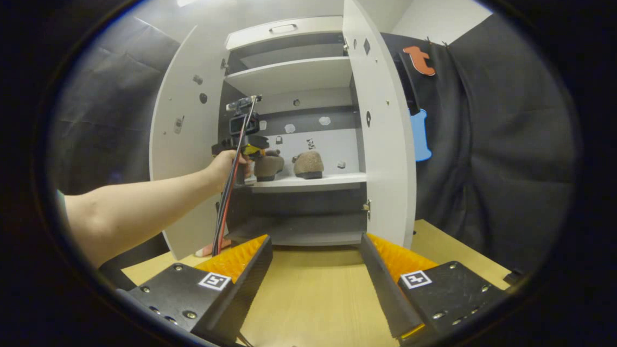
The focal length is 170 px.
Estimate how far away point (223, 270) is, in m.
0.074
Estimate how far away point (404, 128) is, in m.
0.209
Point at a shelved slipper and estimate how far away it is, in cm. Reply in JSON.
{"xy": [309, 167], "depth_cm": 48.9}
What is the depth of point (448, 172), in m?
0.773
